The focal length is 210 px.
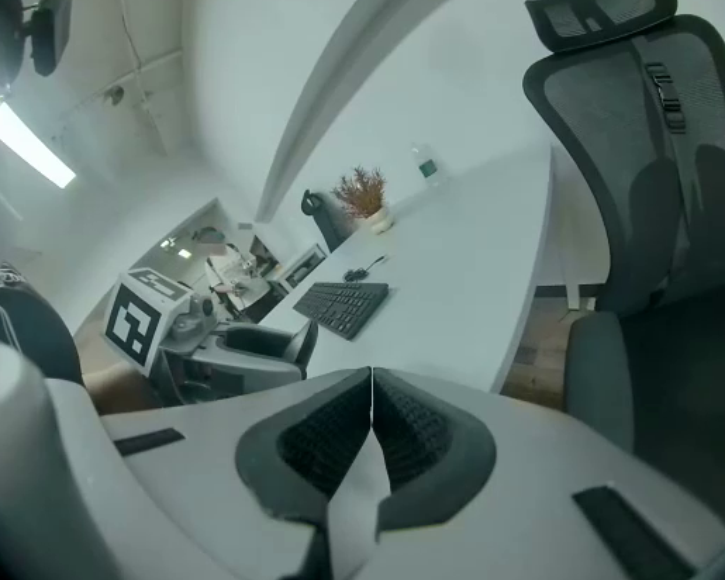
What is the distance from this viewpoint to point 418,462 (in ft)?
0.228

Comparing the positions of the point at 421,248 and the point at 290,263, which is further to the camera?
the point at 290,263

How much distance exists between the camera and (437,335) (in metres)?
0.252

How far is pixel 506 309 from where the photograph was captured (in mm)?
209

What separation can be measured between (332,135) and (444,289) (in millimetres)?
1157

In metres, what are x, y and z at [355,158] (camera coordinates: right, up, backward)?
(-0.045, 0.726, -1.047)

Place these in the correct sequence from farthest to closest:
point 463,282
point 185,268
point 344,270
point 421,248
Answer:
point 185,268 > point 344,270 > point 421,248 > point 463,282

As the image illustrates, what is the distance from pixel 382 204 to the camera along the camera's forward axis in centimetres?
76.4

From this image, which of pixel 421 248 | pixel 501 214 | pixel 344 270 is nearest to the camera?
pixel 501 214

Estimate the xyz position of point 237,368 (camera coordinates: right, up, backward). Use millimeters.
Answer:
(-102, -65, -158)

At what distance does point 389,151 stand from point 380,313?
87.1cm

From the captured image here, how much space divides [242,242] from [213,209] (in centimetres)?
74.4

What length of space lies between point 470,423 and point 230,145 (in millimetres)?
2435

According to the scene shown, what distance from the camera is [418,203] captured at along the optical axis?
0.802 metres

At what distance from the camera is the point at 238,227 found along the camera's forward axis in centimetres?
282.5

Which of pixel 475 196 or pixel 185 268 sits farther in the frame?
pixel 185 268

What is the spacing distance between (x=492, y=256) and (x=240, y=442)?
34.0 cm

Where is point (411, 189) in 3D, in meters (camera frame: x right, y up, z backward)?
(0.245, 0.503, -0.974)

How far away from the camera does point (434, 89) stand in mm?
549

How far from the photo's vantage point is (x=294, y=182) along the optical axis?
1635 mm

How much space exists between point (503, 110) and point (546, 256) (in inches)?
24.94

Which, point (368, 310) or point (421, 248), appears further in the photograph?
point (421, 248)

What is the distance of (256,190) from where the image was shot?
75.61 inches
